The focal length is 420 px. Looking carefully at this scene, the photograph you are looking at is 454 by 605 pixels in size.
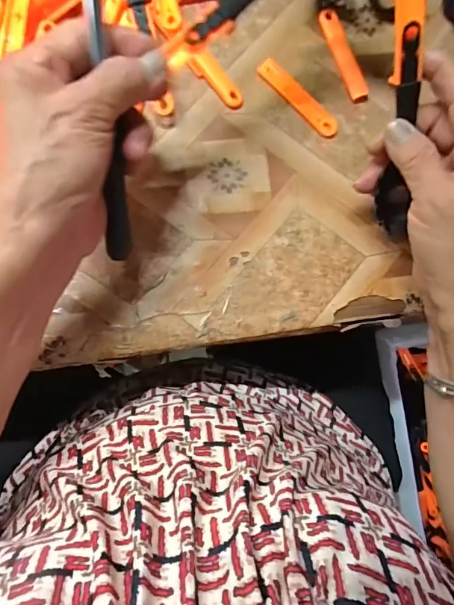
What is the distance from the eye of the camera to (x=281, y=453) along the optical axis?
0.289 meters

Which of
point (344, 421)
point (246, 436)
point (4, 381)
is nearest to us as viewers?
point (4, 381)

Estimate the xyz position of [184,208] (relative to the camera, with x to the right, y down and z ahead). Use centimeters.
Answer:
(-3.2, -7.0, 31.5)

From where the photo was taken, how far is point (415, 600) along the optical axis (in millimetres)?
180

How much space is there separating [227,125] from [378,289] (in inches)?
6.69

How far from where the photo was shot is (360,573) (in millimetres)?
183

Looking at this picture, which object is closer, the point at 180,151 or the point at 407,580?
the point at 407,580

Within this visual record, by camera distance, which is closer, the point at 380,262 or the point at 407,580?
the point at 407,580

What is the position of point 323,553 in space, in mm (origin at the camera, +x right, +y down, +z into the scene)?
(43, 113, 189)

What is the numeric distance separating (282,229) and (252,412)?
142mm

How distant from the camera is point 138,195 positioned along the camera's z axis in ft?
1.018

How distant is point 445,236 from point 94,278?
0.226 meters

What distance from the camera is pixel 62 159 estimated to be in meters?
0.198

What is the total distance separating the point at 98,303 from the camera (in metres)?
0.299

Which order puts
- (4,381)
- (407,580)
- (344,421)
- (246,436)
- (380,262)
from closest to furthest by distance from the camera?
(407,580)
(4,381)
(246,436)
(380,262)
(344,421)

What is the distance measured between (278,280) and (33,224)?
177mm

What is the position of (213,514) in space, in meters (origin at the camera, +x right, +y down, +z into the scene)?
(-0.007, 0.111, 0.222)

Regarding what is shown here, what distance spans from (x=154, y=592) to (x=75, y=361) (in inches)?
6.40

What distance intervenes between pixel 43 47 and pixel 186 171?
126mm

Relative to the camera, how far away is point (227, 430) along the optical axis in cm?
29.5

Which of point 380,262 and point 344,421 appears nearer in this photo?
point 380,262

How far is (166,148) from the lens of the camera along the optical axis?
31.6 centimetres

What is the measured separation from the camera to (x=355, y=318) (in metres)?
0.323
